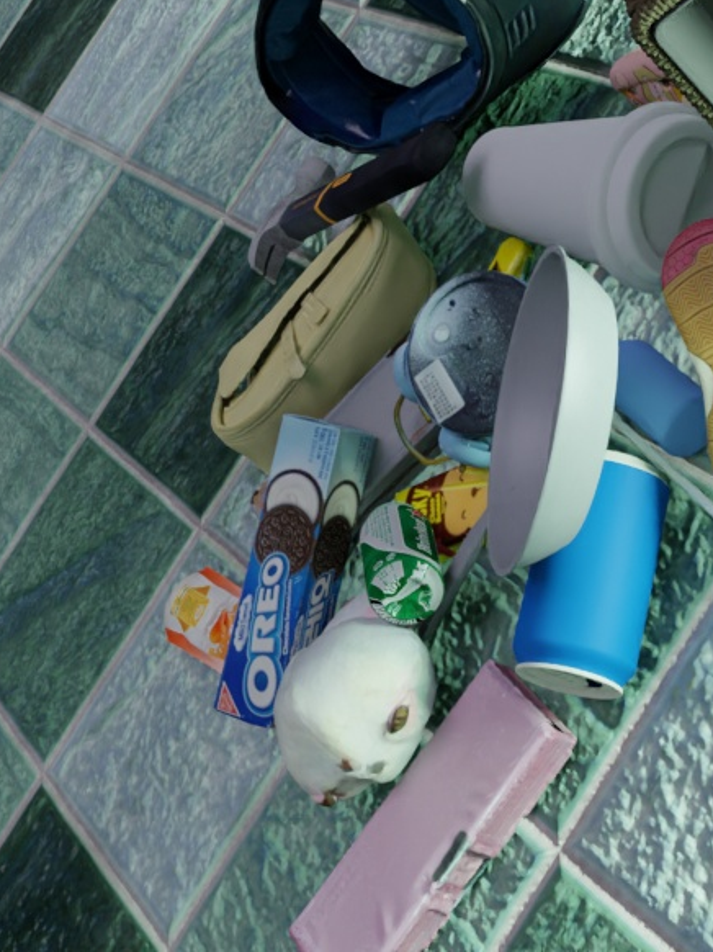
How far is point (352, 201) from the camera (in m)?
1.222
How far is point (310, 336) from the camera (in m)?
1.211
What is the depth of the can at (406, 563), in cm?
103.5
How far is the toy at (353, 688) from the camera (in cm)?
104.7
